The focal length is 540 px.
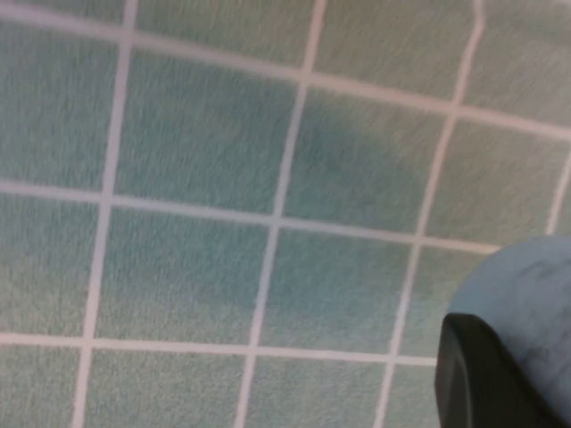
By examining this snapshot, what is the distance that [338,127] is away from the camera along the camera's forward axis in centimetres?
18.5

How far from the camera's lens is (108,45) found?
16.3 centimetres

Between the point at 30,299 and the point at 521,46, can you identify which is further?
the point at 521,46

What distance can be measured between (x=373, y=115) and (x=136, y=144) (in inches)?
3.13

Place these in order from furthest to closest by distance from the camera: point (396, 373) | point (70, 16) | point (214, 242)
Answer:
point (396, 373)
point (214, 242)
point (70, 16)

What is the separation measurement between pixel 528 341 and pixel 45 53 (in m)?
0.147

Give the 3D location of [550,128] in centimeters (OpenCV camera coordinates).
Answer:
(9.9, -3.4, 20.6)

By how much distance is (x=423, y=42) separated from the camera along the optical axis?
0.615 ft

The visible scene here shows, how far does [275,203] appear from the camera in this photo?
184 mm

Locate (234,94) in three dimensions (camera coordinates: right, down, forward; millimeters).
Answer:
(-17, -40, 174)

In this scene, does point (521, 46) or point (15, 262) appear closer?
point (15, 262)

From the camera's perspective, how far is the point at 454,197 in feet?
0.657

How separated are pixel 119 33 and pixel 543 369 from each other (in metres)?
0.142

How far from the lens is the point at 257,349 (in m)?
0.190

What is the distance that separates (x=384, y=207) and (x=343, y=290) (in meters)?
0.033

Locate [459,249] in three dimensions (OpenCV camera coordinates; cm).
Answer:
(6.5, 1.1, 20.4)

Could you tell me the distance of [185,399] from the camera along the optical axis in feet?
0.610

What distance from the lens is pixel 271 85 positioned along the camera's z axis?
0.177 metres

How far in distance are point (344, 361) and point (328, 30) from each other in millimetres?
116

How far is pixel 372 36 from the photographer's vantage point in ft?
0.599

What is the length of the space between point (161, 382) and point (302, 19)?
128mm

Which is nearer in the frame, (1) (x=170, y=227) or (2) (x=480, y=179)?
(1) (x=170, y=227)

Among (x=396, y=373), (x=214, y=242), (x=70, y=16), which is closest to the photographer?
(x=70, y=16)
